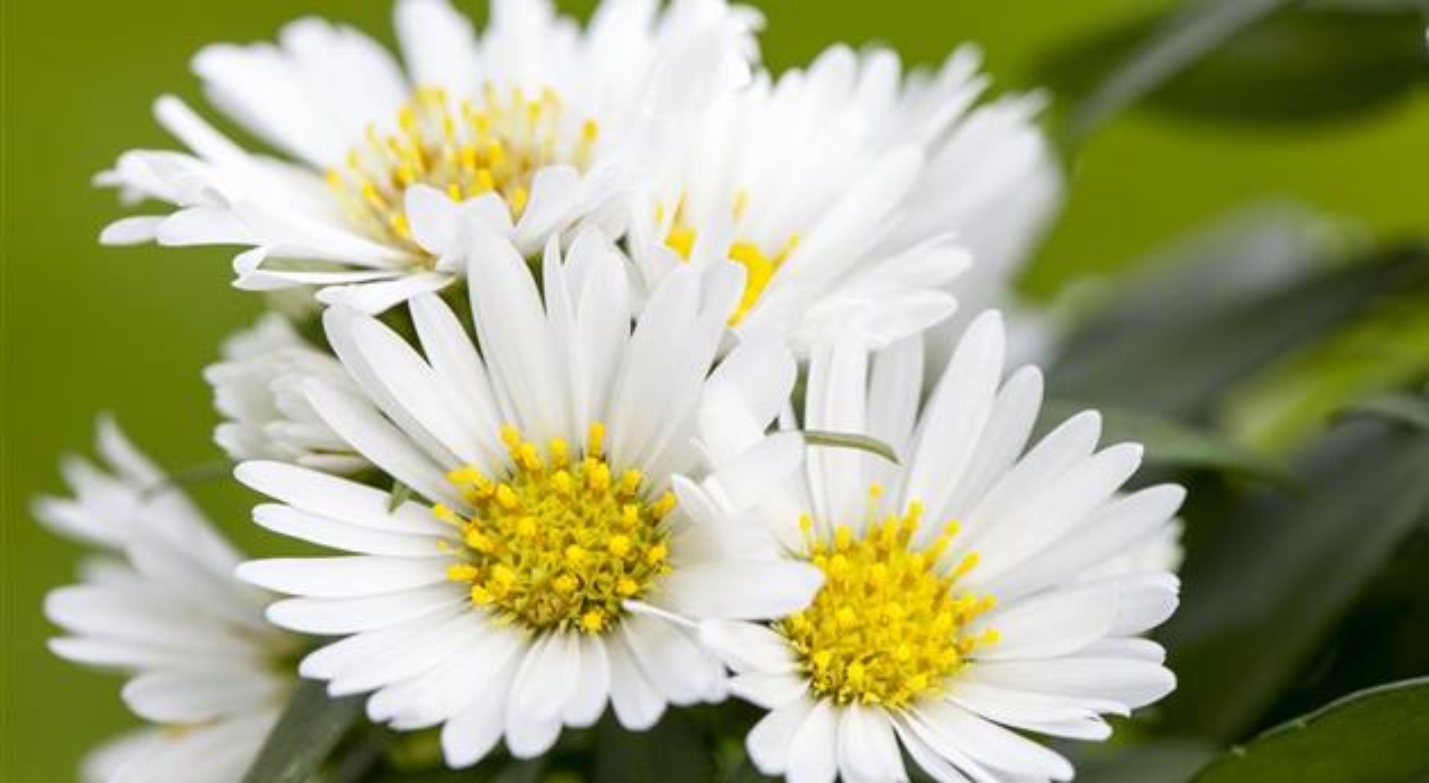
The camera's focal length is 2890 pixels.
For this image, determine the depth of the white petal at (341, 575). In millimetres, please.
136
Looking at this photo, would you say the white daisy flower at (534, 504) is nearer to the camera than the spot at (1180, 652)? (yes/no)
yes
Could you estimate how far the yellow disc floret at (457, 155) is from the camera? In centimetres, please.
16
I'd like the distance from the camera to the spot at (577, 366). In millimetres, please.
140
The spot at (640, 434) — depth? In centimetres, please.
14
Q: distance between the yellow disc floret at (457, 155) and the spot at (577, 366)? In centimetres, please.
2
